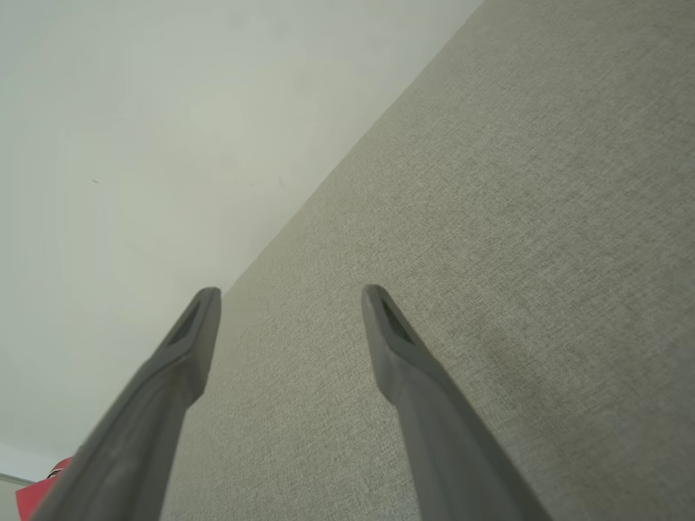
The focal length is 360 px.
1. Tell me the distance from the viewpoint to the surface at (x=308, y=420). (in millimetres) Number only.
217
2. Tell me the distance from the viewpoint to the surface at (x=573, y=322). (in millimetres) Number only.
149
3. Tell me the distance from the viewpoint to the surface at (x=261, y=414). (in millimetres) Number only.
252
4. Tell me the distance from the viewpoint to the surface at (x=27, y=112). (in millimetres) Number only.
483
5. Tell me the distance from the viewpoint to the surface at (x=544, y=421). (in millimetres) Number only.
137
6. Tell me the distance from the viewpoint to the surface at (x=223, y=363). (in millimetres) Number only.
346
